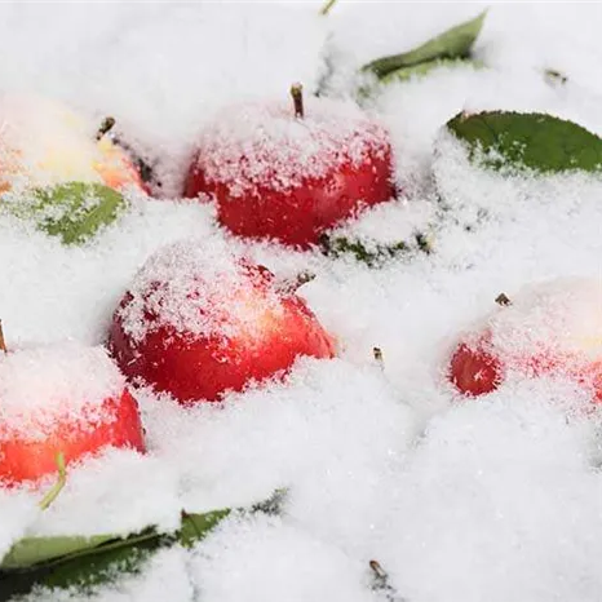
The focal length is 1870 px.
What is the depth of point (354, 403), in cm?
55.1
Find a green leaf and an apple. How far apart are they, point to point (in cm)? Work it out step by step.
Green leaf: at (432, 49), depth ≈ 73.3 cm
Apple: at (10, 410), depth ≈ 52.2 cm
Difference in the image plane ≈ 19.8 cm
Depth difference = 73.3 − 52.2 = 21.1 cm
Distance = √(difference in the image plane² + depth difference²) = √(19.8² + 21.1²) = 28.9 cm
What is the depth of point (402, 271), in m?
0.640
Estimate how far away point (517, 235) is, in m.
0.652
